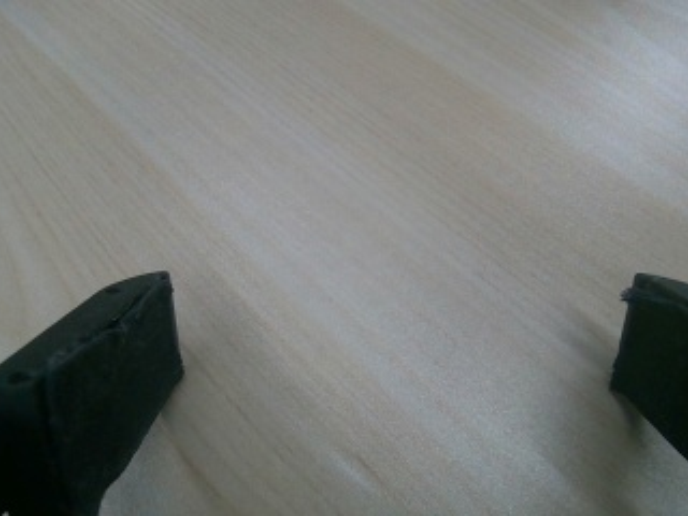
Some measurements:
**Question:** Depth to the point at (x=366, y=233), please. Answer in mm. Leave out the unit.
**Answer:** 114

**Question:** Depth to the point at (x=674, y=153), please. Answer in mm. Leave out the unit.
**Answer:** 123

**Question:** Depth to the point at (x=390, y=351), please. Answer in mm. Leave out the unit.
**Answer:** 101

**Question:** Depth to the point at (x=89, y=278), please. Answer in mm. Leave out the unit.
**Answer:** 110

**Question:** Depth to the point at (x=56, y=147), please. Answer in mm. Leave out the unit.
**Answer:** 127

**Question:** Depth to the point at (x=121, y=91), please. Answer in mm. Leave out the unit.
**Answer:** 137

